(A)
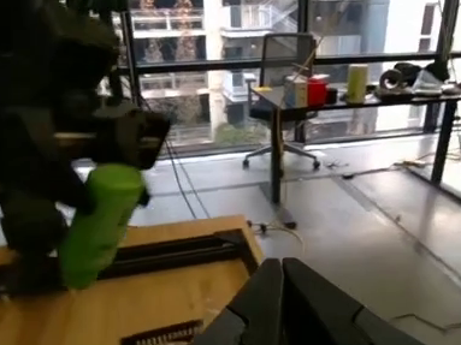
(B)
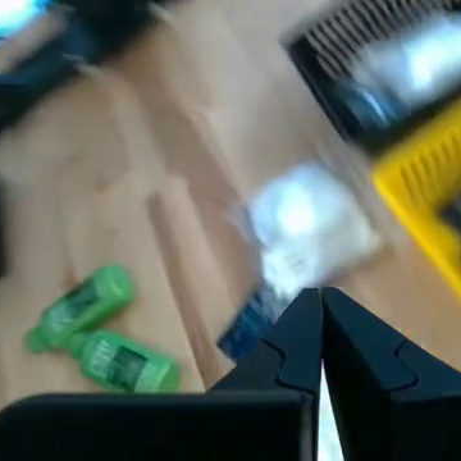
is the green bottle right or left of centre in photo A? left
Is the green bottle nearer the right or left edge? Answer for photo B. left
